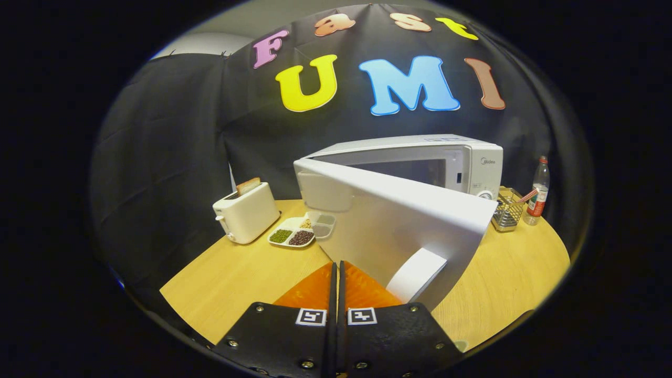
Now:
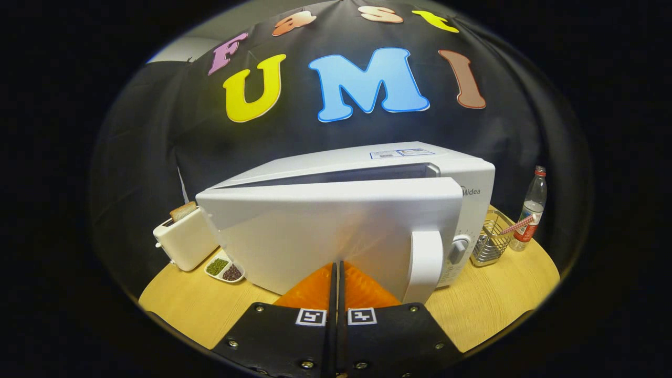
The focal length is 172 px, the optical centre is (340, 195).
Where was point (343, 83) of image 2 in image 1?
[390, 84]
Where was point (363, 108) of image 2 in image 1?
[407, 106]
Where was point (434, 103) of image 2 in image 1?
[463, 104]
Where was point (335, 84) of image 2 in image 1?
[383, 84]
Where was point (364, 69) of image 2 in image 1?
[407, 74]
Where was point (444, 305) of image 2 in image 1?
[479, 253]
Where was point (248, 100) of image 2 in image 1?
[305, 92]
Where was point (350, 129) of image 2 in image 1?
[397, 122]
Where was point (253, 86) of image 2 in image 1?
[308, 81]
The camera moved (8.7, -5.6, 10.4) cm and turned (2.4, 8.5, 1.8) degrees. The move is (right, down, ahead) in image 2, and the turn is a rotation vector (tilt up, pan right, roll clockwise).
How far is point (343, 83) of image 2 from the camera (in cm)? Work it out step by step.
Match in image 1: (390, 84)
Lens distortion: too large to triangulate
Estimated depth ~ 42.5 cm
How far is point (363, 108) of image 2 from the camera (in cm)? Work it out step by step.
Match in image 1: (407, 106)
Lens distortion: too large to triangulate
Estimated depth ~ 45.2 cm
